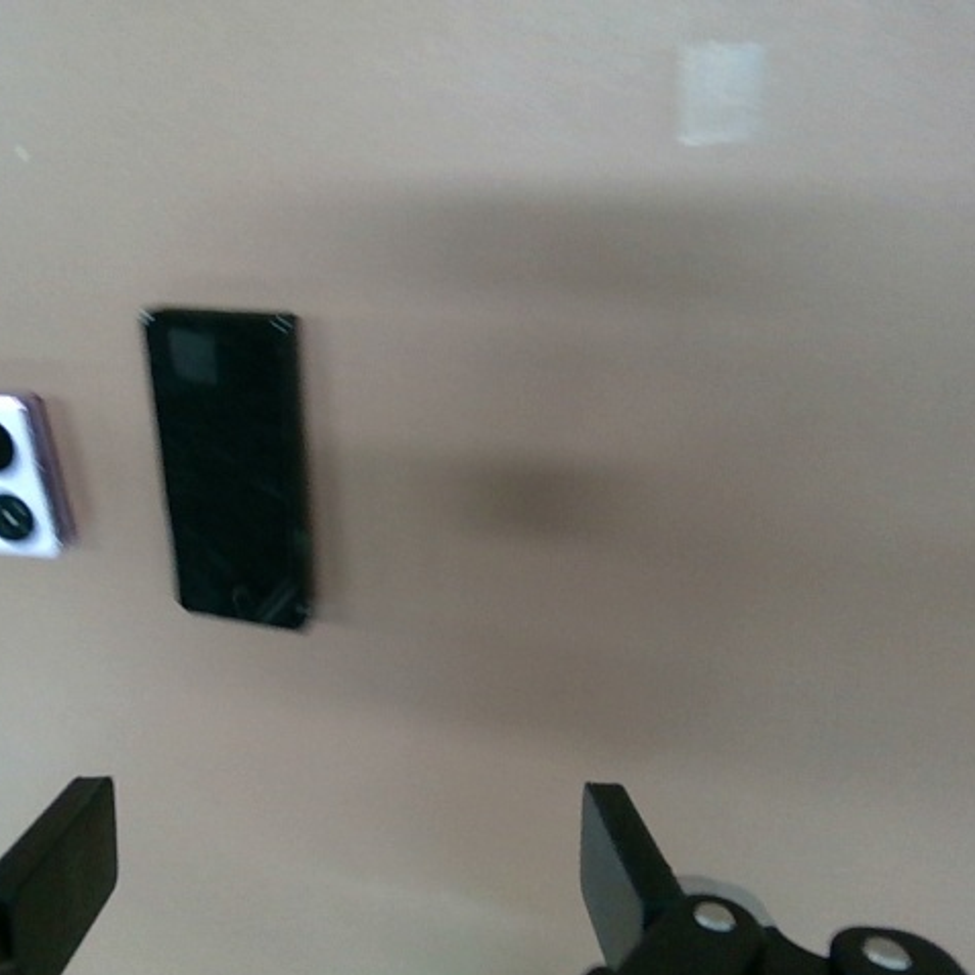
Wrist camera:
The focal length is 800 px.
Operator: how much the gripper must go left-right, up-down and front-back for touching the long slim black slab?
Robot: left: 7 cm, up: 6 cm, forward: 21 cm
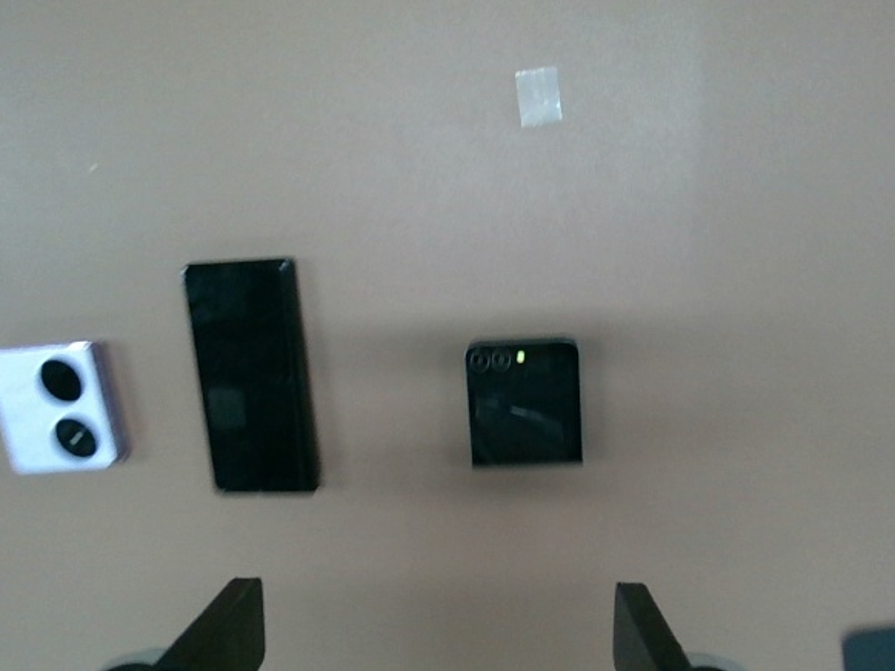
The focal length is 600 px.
Operator: how much the gripper must go left-right, up-down and front-back for touching the small lavender-white phone at (56,408)?
Robot: left: 27 cm, up: 2 cm, forward: 23 cm
